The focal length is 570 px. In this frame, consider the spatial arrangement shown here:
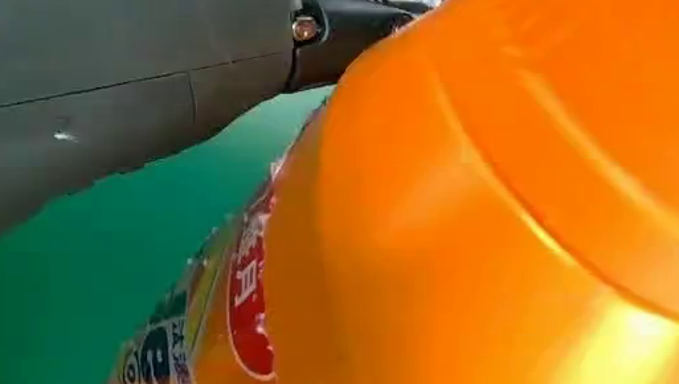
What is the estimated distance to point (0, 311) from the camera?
31.9 cm

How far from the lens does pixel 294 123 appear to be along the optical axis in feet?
2.131

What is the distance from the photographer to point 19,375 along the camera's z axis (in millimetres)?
320

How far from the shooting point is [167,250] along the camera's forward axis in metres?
0.439

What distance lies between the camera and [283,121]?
0.633 m

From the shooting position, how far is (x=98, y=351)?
367 millimetres

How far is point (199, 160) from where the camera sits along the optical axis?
1.632ft
